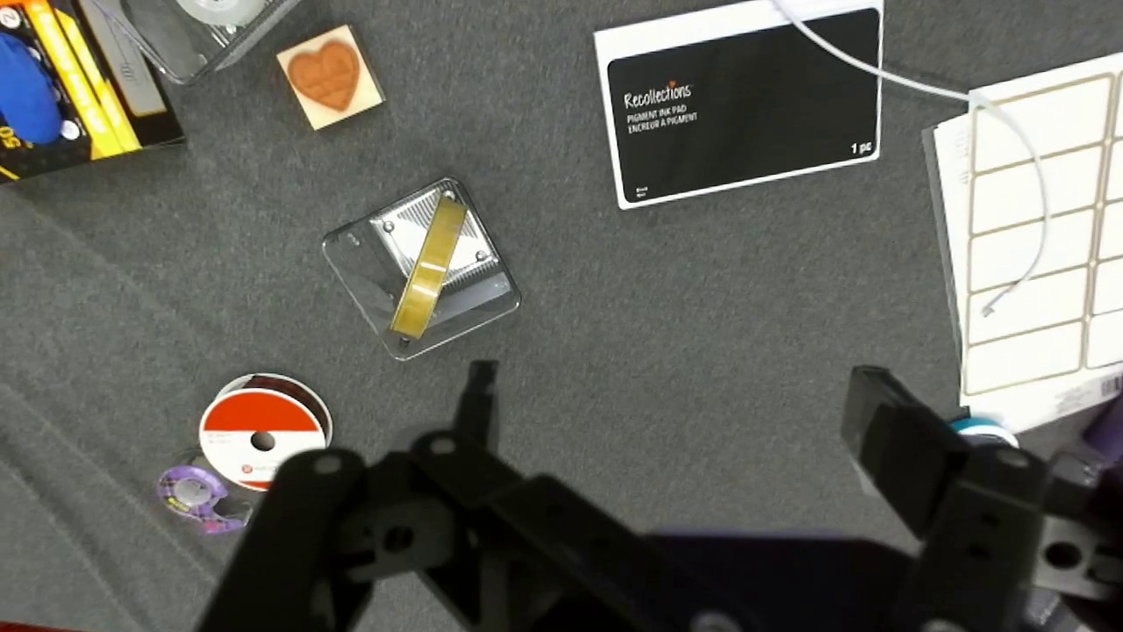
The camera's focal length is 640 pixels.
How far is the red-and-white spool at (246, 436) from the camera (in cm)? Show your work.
Physical span ≈ 10.3 cm
Endpoints: (210, 463), (311, 390)
Span in the image = √((311 - 210)² + (463 - 390)²) = 125 px
Depth = focal length · physical span / span in the image = 640 · 10.3 / 125 = 52.7 cm
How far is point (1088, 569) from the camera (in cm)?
11.3
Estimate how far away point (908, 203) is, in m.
0.499
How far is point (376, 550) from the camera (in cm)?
11.2
